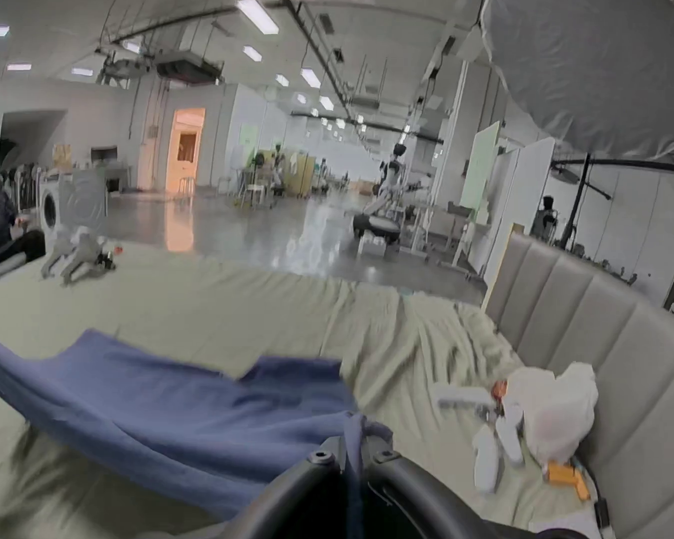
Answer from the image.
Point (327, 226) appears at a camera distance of 481.1 cm.
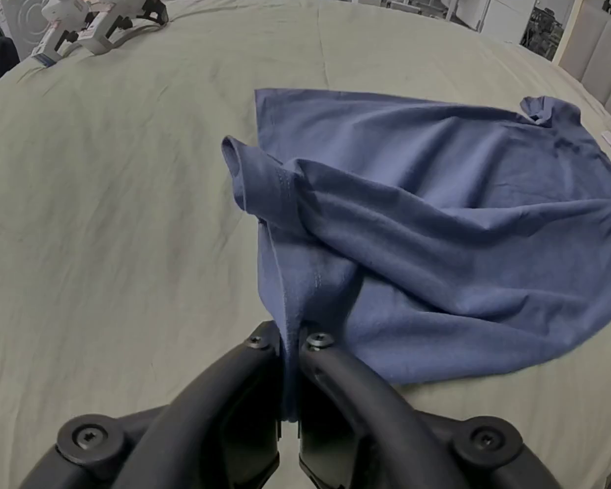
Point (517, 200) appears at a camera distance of 23.1 cm.
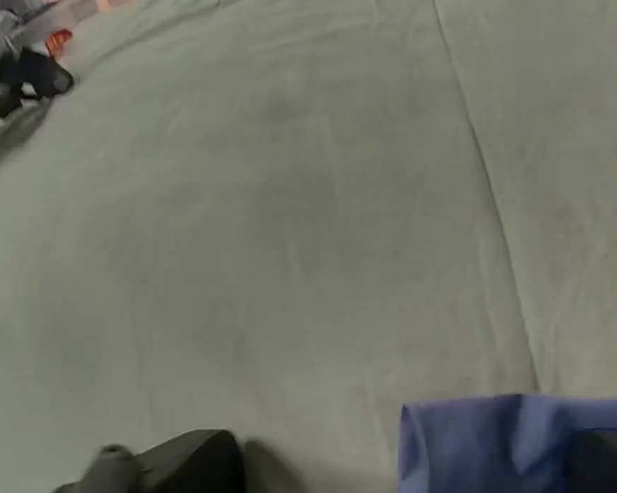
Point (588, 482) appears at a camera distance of 6.6 cm.
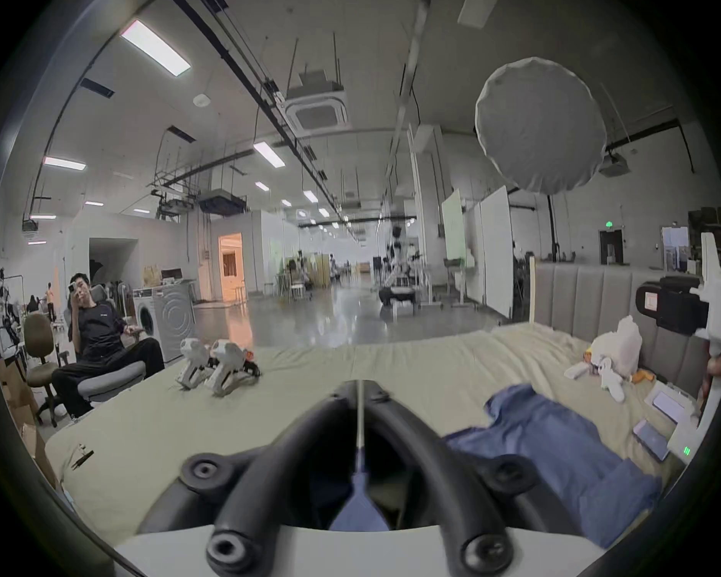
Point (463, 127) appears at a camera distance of 485.2 cm.
